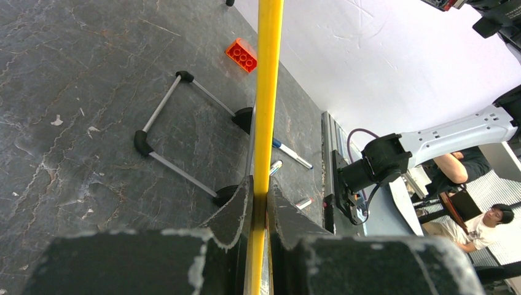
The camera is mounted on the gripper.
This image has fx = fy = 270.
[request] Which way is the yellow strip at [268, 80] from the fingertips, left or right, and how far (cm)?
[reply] 0.3 right
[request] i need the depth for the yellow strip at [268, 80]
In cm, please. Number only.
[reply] 8.3
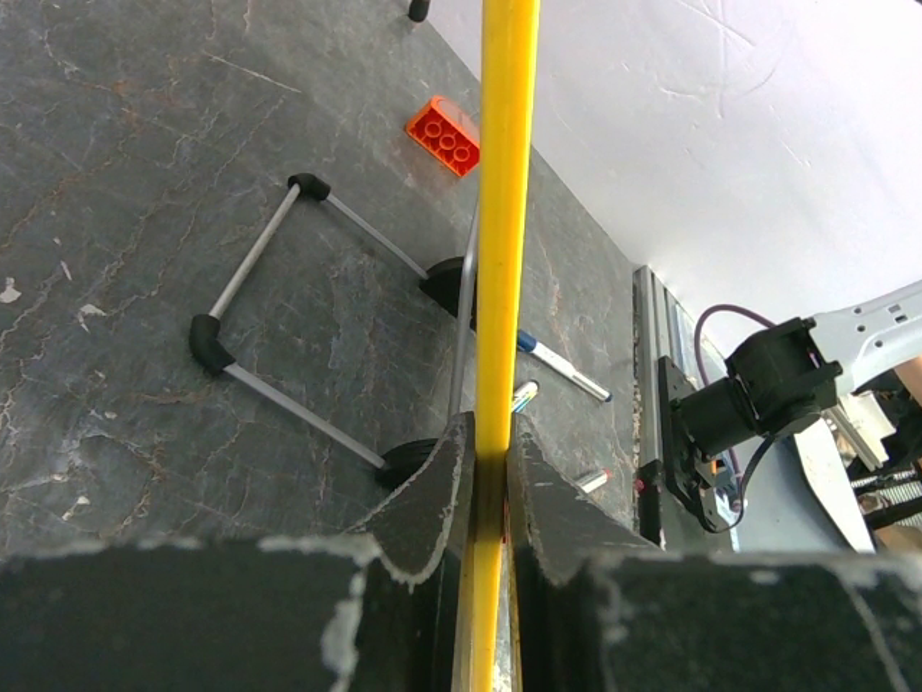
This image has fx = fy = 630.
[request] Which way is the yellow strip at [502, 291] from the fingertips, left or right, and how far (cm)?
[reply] 0.2 right
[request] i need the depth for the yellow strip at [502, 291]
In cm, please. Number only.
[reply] 9.3
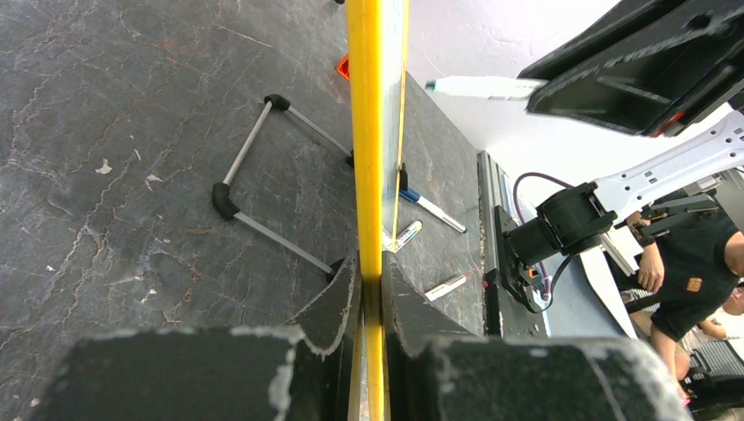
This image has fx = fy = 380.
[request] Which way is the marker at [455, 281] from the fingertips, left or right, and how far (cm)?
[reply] 8.8 right
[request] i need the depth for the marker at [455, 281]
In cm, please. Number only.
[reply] 42.0
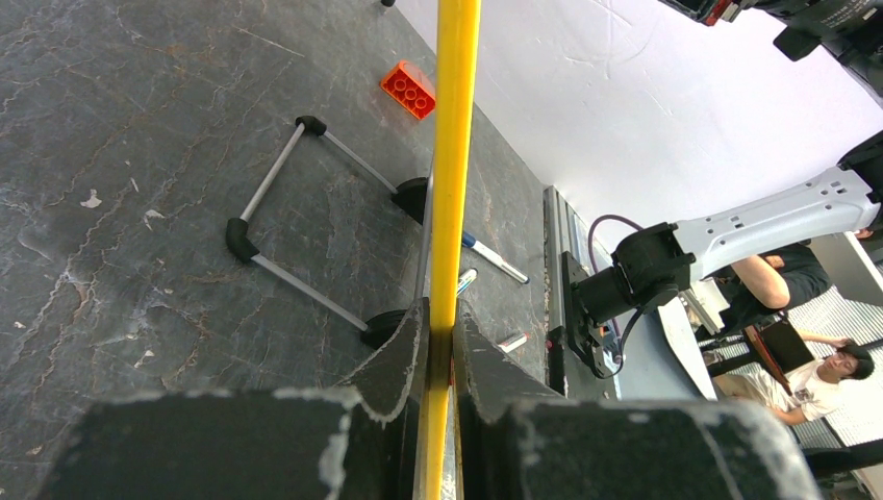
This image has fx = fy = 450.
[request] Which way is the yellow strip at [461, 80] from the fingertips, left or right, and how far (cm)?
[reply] 0.4 right
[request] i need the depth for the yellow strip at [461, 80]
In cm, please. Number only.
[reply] 7.7
